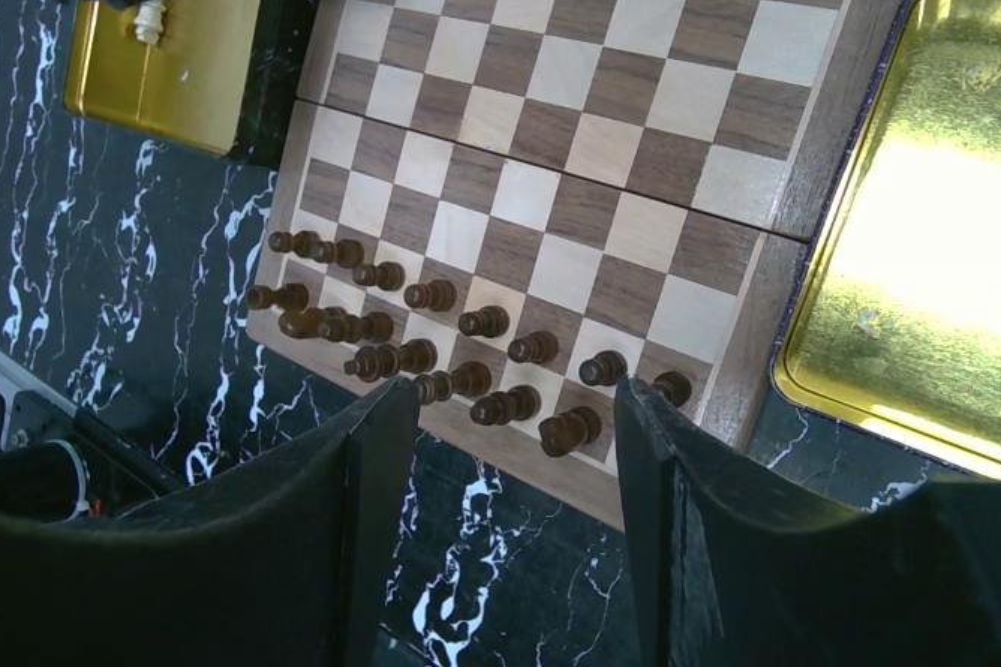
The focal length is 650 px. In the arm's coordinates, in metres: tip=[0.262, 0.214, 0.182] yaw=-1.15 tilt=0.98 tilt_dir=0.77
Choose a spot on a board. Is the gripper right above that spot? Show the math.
Board: pixel (528, 161)
Where the gripper would land: (676, 361)
Offset right in the image ≈ -0.068 m
Offset up in the image ≈ 0.093 m
Image right, in the arm's axes = (cos(yaw), sin(yaw)) = (cos(-1.15), sin(-1.15)) = (0.408, -0.913)
Image up, in the arm's axes = (-sin(yaw), cos(yaw)) = (0.913, 0.408)
Move = offset right × image right + offset up × image up = -0.068 × (0.408, -0.913) + 0.093 × (0.913, 0.408) = (0.057, 0.100) m
Target = tip + move = (0.262, 0.214) + (0.057, 0.100) = (0.319, 0.314) m
Distance to move = √(0.057² + 0.100²) = 0.115 m
Lined up (within 0.02 m)? 0.115 ≥ 0.02, so no
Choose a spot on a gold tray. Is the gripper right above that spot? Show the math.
Gold tray: pixel (982, 337)
Where the gripper would land: (676, 361)
Offset right in the image ≈ 0.114 m
Offset up in the image ≈ 0.009 m
Image right, in the arm's axes = (cos(yaw), sin(yaw)) = (cos(-1.15), sin(-1.15)) = (0.408, -0.913)
Image up, in the arm's axes = (-sin(yaw), cos(yaw)) = (0.913, 0.408)
Move = offset right × image right + offset up × image up = 0.114 × (0.408, -0.913) + 0.009 × (0.913, 0.408) = (0.055, -0.100) m
Target = tip + move = (0.262, 0.214) + (0.055, -0.100) = (0.317, 0.114) m
Distance to move = √(0.055² + (-0.100)²) = 0.114 m
Lined up (within 0.02 m)? 0.114 ≥ 0.02, so no
